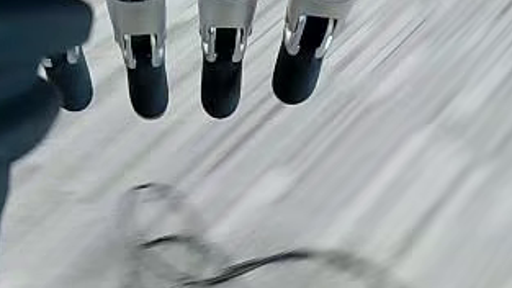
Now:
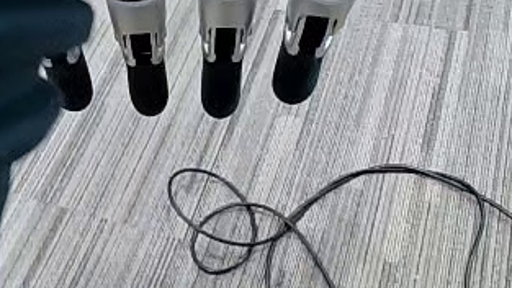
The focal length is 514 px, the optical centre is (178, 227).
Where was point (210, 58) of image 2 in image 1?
on the gripper
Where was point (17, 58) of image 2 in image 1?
on the gripper
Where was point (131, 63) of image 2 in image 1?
on the gripper
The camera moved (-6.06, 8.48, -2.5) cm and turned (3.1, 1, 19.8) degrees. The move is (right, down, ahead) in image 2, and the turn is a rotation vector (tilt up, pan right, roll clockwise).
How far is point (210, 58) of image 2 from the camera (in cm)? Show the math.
Same point in image 1: it moves with the camera, so can't triangulate
Estimated depth ≈ 16.9 cm
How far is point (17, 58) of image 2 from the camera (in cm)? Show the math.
Same point in image 1: it moves with the camera, so can't triangulate
Estimated depth ≈ 6.0 cm
